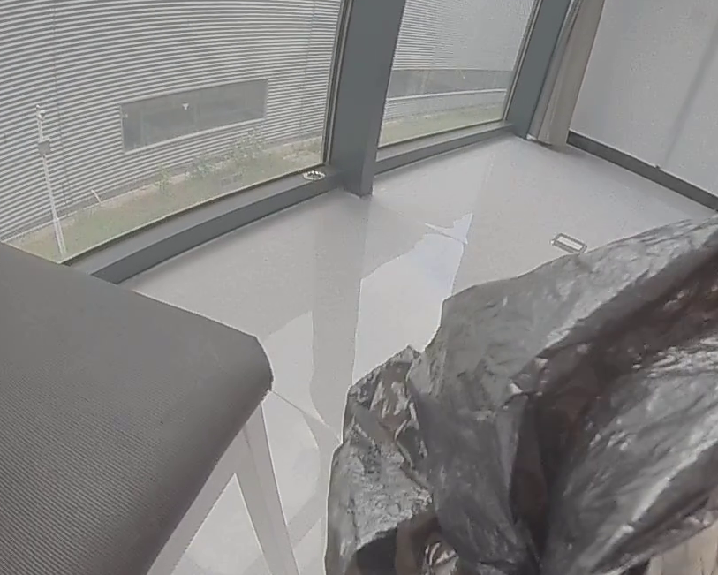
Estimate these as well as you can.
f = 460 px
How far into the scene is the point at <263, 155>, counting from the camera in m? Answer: About 1.45 m.
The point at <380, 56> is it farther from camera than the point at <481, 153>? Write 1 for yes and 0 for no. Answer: 0
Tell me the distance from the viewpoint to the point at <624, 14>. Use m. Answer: About 2.15 m.
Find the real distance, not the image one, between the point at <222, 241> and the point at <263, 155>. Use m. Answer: About 0.31 m.
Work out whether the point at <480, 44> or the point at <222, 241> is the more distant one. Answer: The point at <480, 44>.
